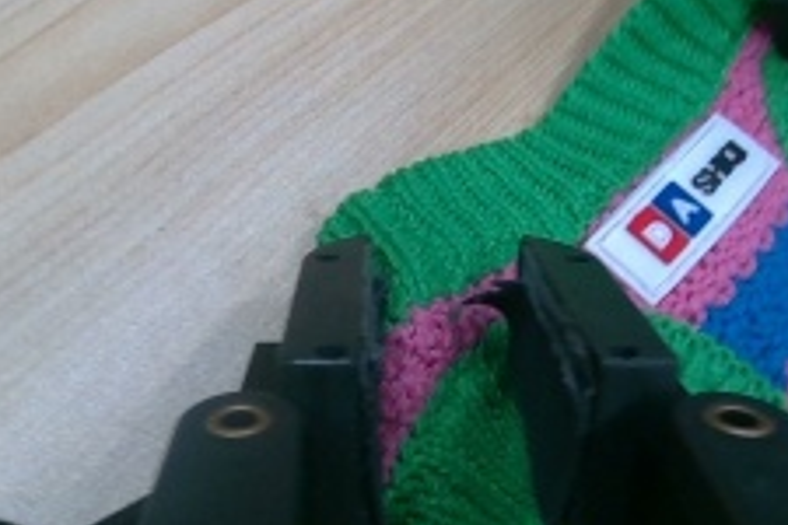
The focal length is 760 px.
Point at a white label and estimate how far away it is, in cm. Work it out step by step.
Position in the image: (695, 197)
Edge pixels: (652, 174), (716, 238)
Size in pixels = sqrt((716 - 652)^2 + (238 - 174)^2) = 91 px
Physical size: about 1.4 cm
Depth = focal length * physical size / size in pixels = 760 * 1.4 / 91 = 11.7 cm
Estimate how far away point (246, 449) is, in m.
0.068
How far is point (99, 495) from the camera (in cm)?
10.0
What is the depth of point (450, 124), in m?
0.134
